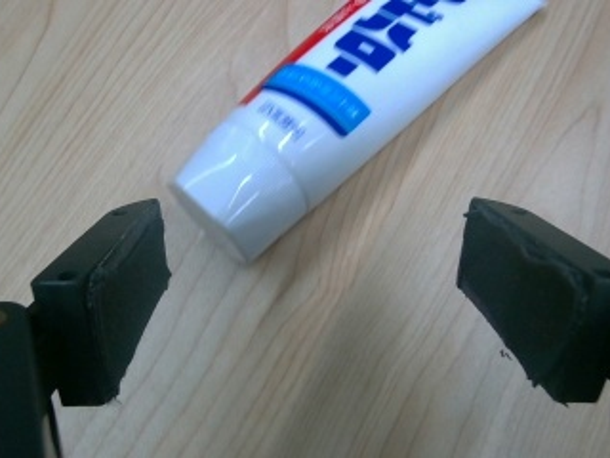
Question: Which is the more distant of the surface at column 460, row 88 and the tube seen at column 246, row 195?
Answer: surface at column 460, row 88

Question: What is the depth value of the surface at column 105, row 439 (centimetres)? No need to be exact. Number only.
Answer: 13

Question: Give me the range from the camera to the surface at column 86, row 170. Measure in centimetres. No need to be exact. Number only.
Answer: 16

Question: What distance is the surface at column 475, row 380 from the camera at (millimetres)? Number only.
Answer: 131

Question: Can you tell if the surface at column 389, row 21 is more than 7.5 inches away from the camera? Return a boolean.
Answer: false

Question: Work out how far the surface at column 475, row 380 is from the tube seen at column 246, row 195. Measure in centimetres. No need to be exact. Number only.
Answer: 9

